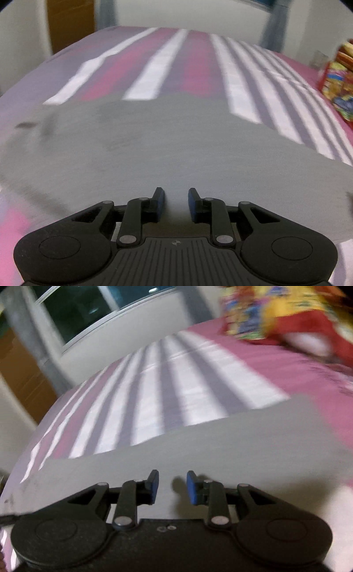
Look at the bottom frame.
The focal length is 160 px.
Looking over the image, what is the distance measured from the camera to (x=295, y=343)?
0.893 feet

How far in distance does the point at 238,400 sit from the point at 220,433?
0.076 metres

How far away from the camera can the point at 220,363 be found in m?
0.361

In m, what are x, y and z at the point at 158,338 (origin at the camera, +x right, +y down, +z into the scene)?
(-0.163, -1.087, 1.604)

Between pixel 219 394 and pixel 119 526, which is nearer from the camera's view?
pixel 119 526

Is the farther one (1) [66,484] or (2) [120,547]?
(1) [66,484]

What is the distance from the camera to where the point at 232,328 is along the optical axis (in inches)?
21.15

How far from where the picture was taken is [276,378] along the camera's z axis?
9.77 inches

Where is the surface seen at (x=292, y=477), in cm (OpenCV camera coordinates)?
(12.1, 4.4, 12.9)

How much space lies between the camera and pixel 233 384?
0.282 m

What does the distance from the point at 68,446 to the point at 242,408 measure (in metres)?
0.432

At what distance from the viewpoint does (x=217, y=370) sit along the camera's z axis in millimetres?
343

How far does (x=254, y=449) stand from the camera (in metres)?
0.172

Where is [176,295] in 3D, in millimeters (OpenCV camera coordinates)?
(35, -1537, 1300)

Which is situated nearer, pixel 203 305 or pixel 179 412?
pixel 179 412

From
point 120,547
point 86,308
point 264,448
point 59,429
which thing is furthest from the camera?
point 86,308

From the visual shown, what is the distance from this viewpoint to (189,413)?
0.874ft

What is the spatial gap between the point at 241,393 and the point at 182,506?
204 millimetres

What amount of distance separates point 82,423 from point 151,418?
0.277m

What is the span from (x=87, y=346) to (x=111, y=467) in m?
1.911

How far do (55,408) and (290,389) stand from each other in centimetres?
125.3

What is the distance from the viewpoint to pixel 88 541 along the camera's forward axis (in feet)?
0.130

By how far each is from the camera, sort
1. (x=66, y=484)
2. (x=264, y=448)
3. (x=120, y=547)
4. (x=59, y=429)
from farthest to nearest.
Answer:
(x=59, y=429)
(x=66, y=484)
(x=264, y=448)
(x=120, y=547)
